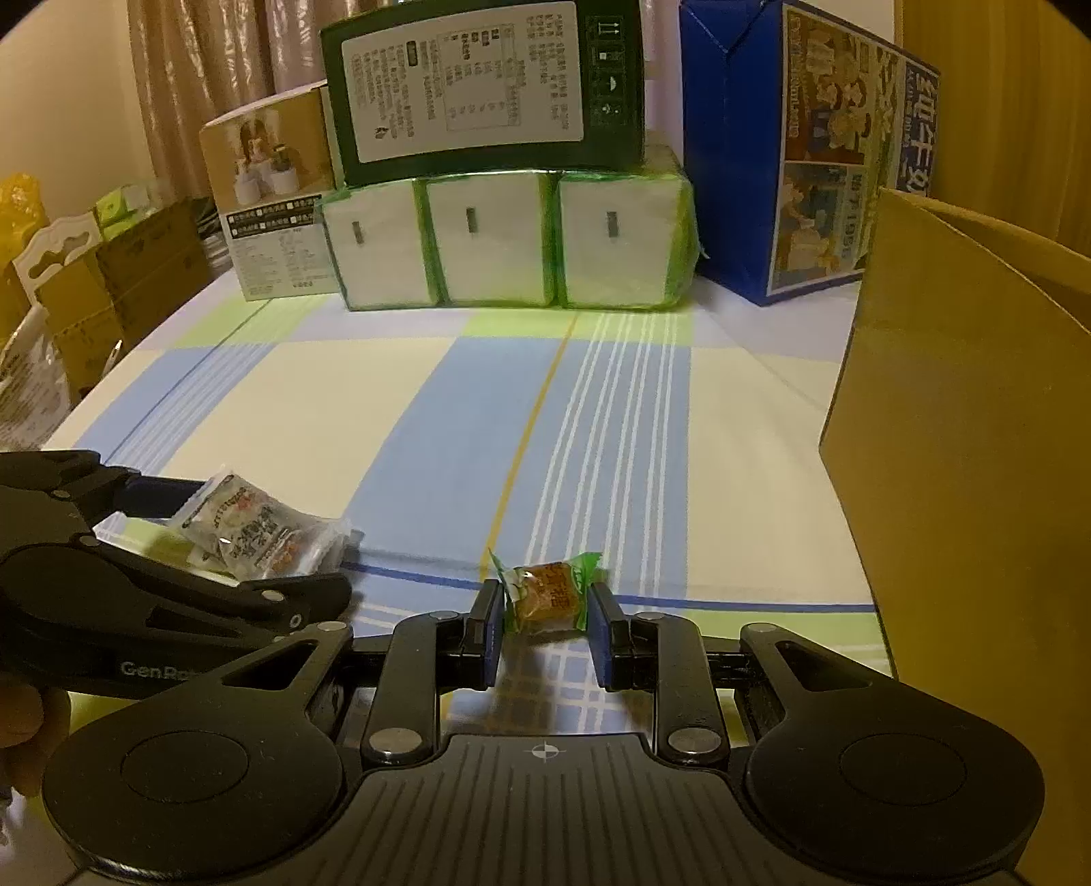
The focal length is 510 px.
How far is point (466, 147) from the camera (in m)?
0.272
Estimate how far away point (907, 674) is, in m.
0.131
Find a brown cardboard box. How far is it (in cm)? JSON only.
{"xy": [955, 423], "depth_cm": 11.2}
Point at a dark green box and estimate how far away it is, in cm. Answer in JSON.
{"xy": [478, 89], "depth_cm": 24.3}
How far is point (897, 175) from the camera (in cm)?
31.3
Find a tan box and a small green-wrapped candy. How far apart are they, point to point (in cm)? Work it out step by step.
Tan box: at (273, 198), depth ≈ 33.6 cm
Small green-wrapped candy: at (546, 591), depth ≈ 15.1 cm
Difference across the image ≈ 34.5 cm
Depth difference = 33.6 - 15.1 = 18.5 cm
Total distance = √(difference across the image² + depth difference²) = √(34.5² + 18.5²) = 39.1 cm
